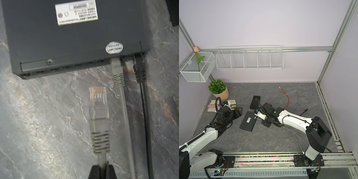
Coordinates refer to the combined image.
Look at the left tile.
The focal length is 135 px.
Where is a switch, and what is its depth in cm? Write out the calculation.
Pixel: (73, 36)
Opposite edges: (5, 30), (145, 9)
Apparent span = sqrt((145 - 5)^2 + (30 - 9)^2) = 142 px
Actual span: about 16.0 cm
Distance from the camera = focal length * actual span / apparent span = 135 * 16.0 / 142 = 15.2 cm
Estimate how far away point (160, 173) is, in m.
0.181
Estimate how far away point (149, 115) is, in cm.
18.1
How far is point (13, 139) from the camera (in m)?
0.172
